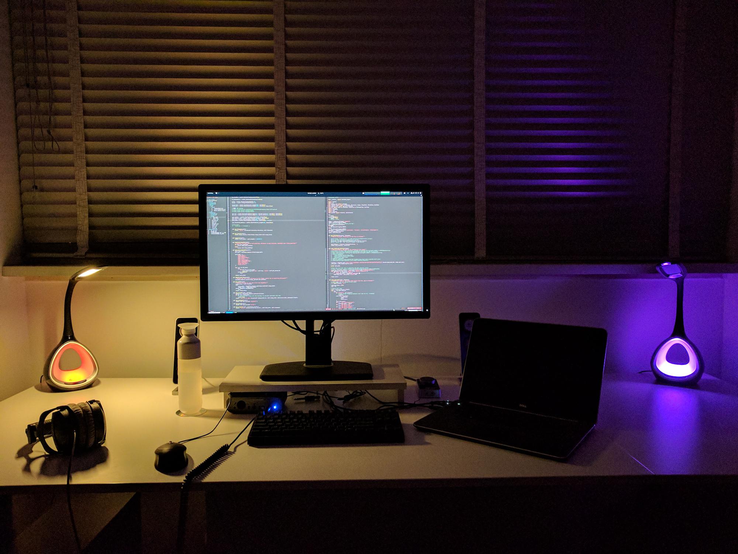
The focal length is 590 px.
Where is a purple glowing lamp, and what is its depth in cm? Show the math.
Location: (677, 344)
Edges: (674, 264), (679, 382)
Apparent size = √((679 − 674)² + (382 − 264)²) = 118 px
Physical size ≈ 34.1 cm
Depth = focal length × physical size / apparent size = 590 × 34.1 / 118 = 170.5 cm
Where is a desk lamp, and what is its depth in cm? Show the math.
Location: (76, 346)
Edges: (67, 389), (80, 269)
Apparent size = √((80 − 67)² + (389 − 269)²) = 121 px
Physical size ≈ 33.9 cm
Depth = focal length × physical size / apparent size = 590 × 33.9 / 121 = 165.3 cm
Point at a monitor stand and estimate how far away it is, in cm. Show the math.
Location: (318, 362)
Edges: (265, 366), (369, 363)
Apparent size = √((369 − 265)² + (366 − 363)²) = 104 px
Physical size ≈ 27.9 cm
Depth = focal length × physical size / apparent size = 590 × 27.9 / 104 = 158.3 cm
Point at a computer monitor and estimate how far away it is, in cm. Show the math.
Location: (313, 262)
Edges: (200, 260), (428, 262)
Apparent size = √((428 − 200)² + (262 − 260)²) = 228 px
Physical size ≈ 59.8 cm
Depth = focal length × physical size / apparent size = 590 × 59.8 / 228 = 154.7 cm
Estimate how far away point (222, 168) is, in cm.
184.6
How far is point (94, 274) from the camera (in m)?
1.732
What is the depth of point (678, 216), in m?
1.876
